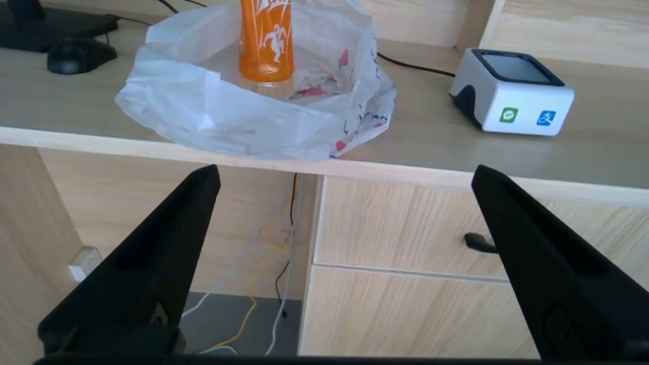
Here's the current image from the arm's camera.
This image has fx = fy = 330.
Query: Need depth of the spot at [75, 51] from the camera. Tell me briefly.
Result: I'd say 40.3 cm.
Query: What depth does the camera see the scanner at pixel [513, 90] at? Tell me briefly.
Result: It's 35.2 cm away.
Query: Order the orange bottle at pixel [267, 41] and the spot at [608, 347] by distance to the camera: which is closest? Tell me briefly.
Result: The nearer one is the spot at [608, 347].
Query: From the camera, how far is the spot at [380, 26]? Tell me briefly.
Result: I'd say 69.6 cm.
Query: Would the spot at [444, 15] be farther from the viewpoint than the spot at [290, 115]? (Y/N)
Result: Y
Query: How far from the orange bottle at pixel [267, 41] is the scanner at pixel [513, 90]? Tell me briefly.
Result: About 27.5 cm apart.
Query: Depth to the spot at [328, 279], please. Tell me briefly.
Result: Roughly 41.4 cm.
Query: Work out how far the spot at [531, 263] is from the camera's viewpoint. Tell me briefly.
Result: I'd say 9.2 cm.
